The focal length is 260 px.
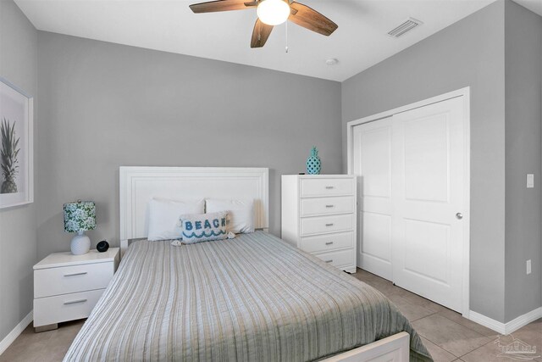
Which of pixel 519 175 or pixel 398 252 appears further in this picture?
pixel 398 252

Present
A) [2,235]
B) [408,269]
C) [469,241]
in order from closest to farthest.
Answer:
1. [2,235]
2. [469,241]
3. [408,269]

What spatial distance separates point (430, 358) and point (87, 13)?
3.47 meters

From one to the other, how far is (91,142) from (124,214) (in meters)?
0.77

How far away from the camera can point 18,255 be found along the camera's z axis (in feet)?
6.95

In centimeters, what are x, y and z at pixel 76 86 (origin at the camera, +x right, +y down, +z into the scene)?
(-189, -91, 256)

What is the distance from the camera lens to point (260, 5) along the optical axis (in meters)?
1.56

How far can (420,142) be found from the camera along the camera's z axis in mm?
2705

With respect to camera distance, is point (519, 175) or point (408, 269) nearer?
point (519, 175)

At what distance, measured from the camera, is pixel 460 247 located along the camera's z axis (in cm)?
235

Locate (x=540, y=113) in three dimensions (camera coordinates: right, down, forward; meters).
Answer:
(2.36, -0.59, 2.30)

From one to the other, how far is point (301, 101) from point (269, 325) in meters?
2.98

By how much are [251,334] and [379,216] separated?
2.61 metres

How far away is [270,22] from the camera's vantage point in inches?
63.7

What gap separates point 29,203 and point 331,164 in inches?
131

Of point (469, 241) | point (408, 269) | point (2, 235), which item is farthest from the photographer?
point (408, 269)

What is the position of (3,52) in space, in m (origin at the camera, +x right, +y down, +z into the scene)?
(-1.95, -0.93, 1.92)

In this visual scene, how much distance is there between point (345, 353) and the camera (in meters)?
1.23

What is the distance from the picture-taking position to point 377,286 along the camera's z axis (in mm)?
2961

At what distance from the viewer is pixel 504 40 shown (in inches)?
81.0

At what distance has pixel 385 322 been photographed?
135 centimetres

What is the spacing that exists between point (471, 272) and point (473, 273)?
0.02m

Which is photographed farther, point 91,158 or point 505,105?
point 91,158
